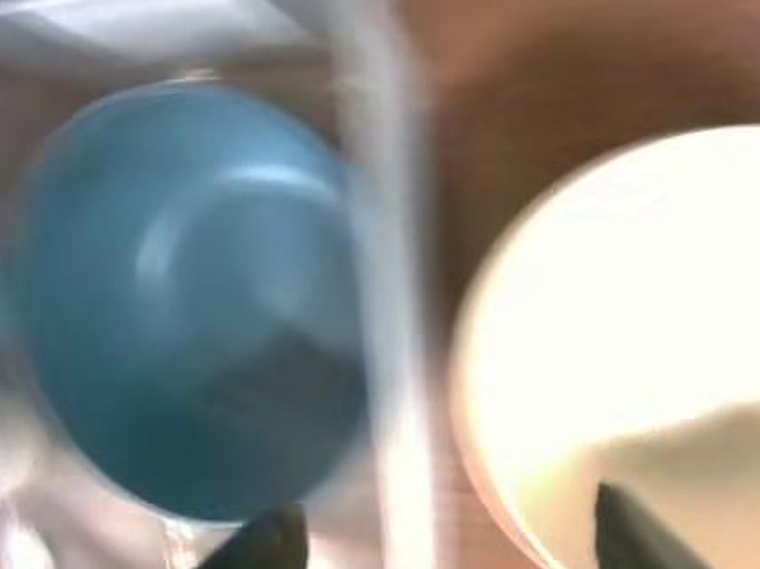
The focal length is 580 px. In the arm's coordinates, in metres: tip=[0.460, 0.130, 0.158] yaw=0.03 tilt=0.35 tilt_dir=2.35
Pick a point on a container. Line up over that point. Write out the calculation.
Container: at (64, 553)
Where the gripper would land: (512, 356)
Offset right in the image ≈ -0.283 m
Offset up in the image ≈ -0.163 m
Image right, in the arm's axes = (cos(yaw), sin(yaw)) = (cos(0.03), sin(0.03)) = (1.000, 0.030)
Image up, in the arm's axes = (-sin(yaw), cos(yaw)) = (-0.030, 1.000)
Move = offset right × image right + offset up × image up = -0.283 × (1.000, 0.030) + (-0.163) × (-0.030, 1.000) = (-0.278, -0.171) m
Target = tip + move = (0.460, 0.130) + (-0.278, -0.171) = (0.182, -0.041) m
Length of the move = √((-0.278)² + (-0.171)²) = 0.326 m
Lined up before the move (within 0.02 m)? 0.326 ≥ 0.02, so no
